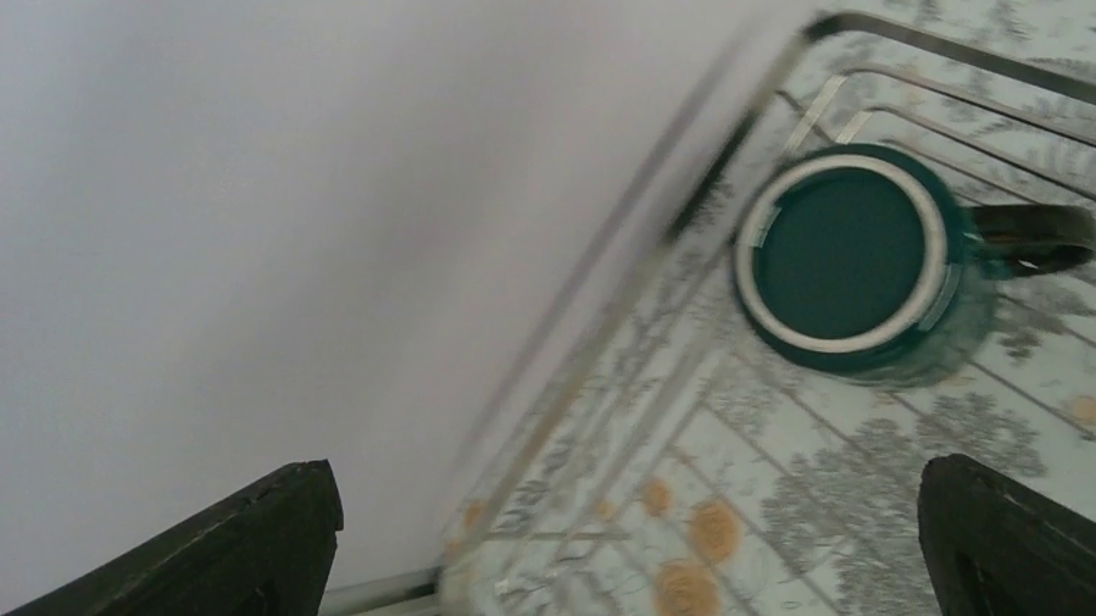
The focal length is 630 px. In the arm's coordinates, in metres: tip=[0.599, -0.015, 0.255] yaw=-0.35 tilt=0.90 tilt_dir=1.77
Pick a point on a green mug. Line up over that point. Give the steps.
Green mug: pixel (870, 264)
Spot straight below the gripper: (912, 468)
Error right in the image: about 0.015 m (as if seen from straight overhead; perspective puts the point's pixel left of the landing spot)
Error up in the image: about 0.067 m
Image right, in the arm's axes = (cos(yaw), sin(yaw)) = (cos(-0.35), sin(-0.35)) = (0.939, -0.343)
Image up, in the arm's axes = (-sin(yaw), cos(yaw)) = (0.343, 0.939)
Move = error right * image right + error up * image up = 0.015 * (0.939, -0.343) + 0.067 * (0.343, 0.939) = (0.037, 0.058) m
Goal = tip + move = (0.599, -0.015) + (0.037, 0.058) = (0.636, 0.043) m
Length of the move = sqrt(0.037^2 + 0.058^2) = 0.069 m
Lined up to begin with (within 0.02 m)? 0.069 >= 0.02, so no
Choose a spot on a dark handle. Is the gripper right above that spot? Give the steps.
Dark handle: pixel (1043, 238)
Spot straight below the gripper: (912, 468)
Error right in the image: about 0.065 m
Error up in the image: about 0.075 m
Image right, in the arm's axes = (cos(yaw), sin(yaw)) = (cos(-0.35), sin(-0.35)) = (0.939, -0.343)
Image up, in the arm's axes = (-sin(yaw), cos(yaw)) = (0.343, 0.939)
Move = error right * image right + error up * image up = 0.065 * (0.939, -0.343) + 0.075 * (0.343, 0.939) = (0.087, 0.048) m
Goal = tip + move = (0.599, -0.015) + (0.087, 0.048) = (0.686, 0.033) m
Length of the move = sqrt(0.087^2 + 0.048^2) = 0.099 m
Lined up (within 0.02 m)? 0.099 >= 0.02, so no
